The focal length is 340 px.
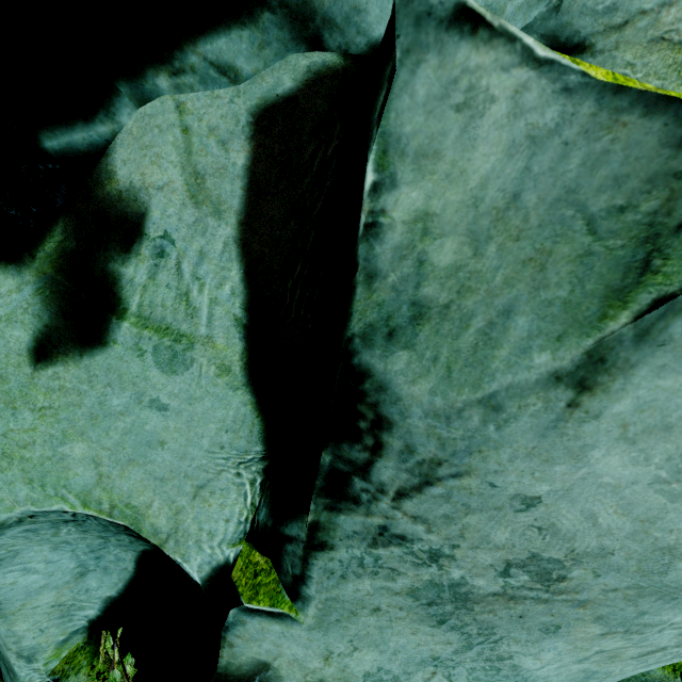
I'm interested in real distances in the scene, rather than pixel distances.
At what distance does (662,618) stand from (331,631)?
106 cm

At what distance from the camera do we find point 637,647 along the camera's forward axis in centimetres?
120

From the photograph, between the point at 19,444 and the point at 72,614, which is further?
the point at 72,614

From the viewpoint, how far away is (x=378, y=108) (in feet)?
2.69

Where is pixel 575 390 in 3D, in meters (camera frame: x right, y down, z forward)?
(0.53, 0.11, 0.77)

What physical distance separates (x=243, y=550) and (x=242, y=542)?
0.03 m

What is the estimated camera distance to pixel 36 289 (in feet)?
4.12

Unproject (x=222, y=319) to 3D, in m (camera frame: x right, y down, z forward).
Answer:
(-0.44, -0.08, 1.28)

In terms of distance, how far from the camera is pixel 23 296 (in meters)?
1.25

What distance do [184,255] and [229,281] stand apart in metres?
0.19

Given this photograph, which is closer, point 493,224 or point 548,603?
point 493,224

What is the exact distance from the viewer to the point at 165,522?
135 centimetres

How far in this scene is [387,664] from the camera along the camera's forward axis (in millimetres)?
1279

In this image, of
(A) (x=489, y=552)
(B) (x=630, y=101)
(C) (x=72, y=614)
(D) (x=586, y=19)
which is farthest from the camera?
(C) (x=72, y=614)

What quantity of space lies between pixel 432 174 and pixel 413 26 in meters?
0.32

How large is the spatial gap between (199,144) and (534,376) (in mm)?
1304

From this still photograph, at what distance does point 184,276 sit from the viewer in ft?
4.16

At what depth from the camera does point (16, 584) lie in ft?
5.94

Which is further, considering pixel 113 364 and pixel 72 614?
pixel 72 614

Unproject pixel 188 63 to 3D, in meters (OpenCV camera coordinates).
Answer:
(-0.51, -0.92, 1.13)

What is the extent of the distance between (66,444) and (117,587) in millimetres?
1479

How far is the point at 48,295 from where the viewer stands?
126 centimetres

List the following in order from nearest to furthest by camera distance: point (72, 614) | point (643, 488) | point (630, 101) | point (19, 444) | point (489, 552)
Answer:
point (630, 101), point (643, 488), point (489, 552), point (19, 444), point (72, 614)
